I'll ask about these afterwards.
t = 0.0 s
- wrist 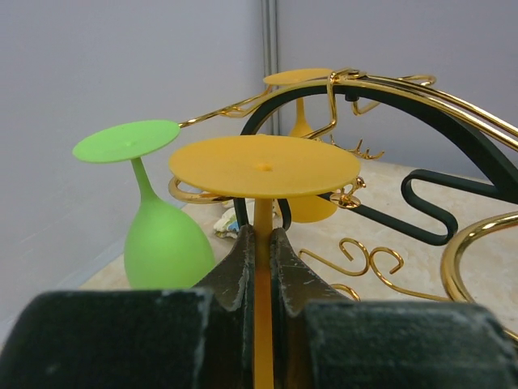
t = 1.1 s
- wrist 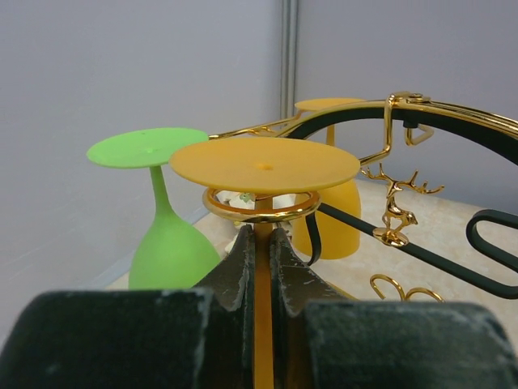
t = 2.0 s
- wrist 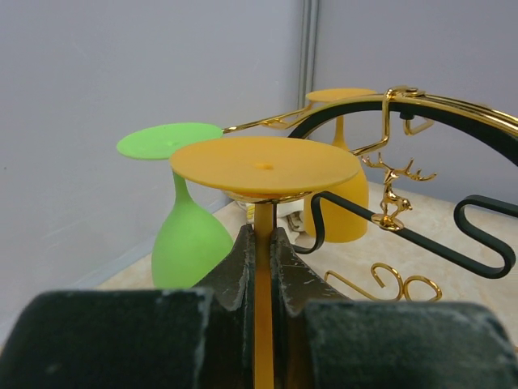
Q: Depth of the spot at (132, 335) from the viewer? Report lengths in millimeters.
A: 32 mm
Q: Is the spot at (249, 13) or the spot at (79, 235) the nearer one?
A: the spot at (79, 235)
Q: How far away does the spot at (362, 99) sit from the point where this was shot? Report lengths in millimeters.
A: 209 mm
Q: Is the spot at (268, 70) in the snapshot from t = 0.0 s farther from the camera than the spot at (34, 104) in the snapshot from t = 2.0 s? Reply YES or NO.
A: YES
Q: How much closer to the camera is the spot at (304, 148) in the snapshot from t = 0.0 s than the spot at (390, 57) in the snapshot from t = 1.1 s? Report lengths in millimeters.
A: 514 mm
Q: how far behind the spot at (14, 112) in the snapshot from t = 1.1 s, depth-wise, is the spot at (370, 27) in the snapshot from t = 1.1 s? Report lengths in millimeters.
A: 320 mm
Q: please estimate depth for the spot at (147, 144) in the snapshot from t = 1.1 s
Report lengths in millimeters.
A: 213 mm
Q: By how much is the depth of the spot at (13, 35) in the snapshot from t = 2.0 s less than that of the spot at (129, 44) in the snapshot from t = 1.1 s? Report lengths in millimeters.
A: 100 mm
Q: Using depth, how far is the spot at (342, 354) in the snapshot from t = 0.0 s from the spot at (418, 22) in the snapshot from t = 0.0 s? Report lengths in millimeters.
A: 746 mm
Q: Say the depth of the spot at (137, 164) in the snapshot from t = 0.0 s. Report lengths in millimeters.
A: 232 mm
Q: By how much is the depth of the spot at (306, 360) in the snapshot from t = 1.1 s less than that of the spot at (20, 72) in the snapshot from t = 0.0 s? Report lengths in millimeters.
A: 328 mm
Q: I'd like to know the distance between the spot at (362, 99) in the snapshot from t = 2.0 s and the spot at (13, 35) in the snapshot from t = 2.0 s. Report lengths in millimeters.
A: 359 mm
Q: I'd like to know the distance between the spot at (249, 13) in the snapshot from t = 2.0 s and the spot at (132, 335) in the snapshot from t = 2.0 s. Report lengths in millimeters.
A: 669 mm
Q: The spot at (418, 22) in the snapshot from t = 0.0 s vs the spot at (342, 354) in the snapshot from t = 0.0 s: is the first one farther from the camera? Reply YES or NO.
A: YES
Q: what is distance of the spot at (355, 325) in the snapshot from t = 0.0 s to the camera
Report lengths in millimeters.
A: 32 mm
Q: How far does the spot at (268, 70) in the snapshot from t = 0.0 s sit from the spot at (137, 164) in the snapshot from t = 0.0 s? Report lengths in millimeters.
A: 648 mm
